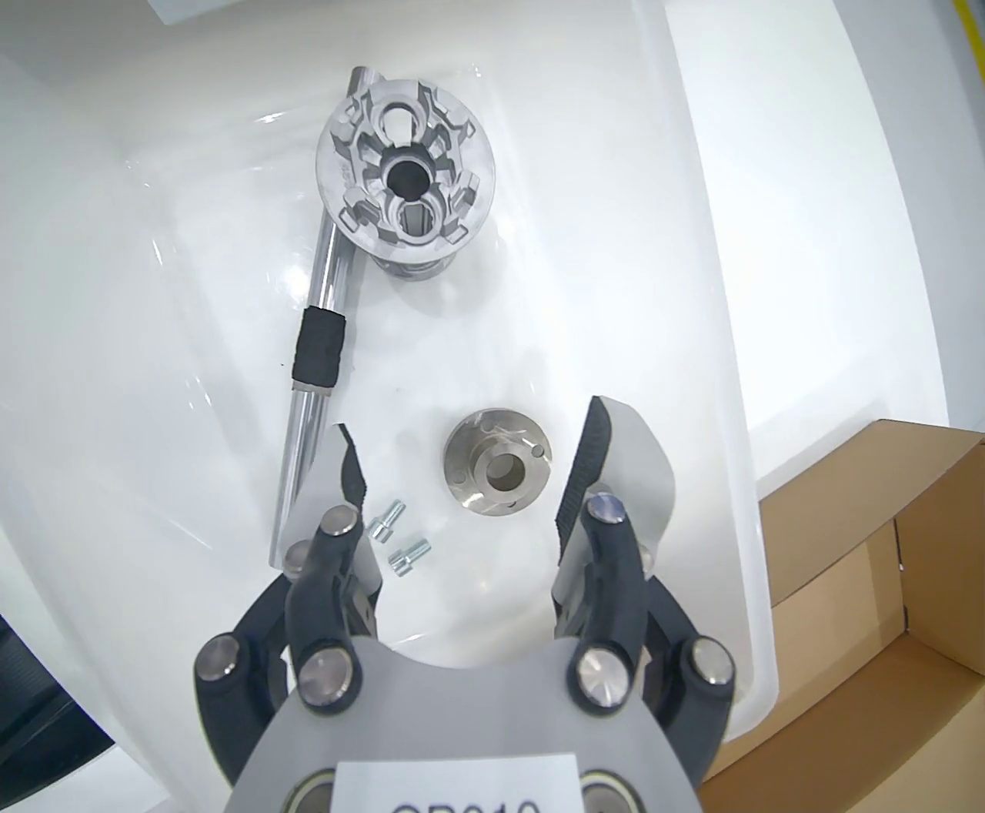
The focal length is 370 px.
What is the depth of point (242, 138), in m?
0.16
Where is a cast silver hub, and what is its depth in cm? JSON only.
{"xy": [405, 192], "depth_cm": 12.6}
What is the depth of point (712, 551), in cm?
22.9
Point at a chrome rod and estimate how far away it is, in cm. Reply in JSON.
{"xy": [311, 383], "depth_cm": 16.6}
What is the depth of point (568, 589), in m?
0.08
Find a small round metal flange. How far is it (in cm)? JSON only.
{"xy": [498, 473], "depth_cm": 19.3}
